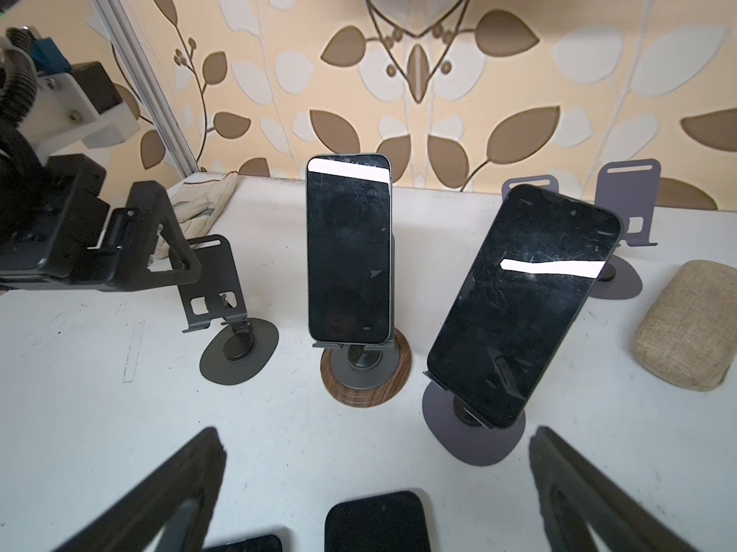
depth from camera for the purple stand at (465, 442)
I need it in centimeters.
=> approximately 25.8 centimeters
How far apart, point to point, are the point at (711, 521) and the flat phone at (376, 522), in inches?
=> approximately 8.8 inches
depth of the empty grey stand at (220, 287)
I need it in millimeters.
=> approximately 309 millimeters
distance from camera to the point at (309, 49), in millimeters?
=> approximately 519 millimeters
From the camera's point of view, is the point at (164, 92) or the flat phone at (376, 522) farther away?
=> the point at (164, 92)
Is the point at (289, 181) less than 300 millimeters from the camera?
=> no
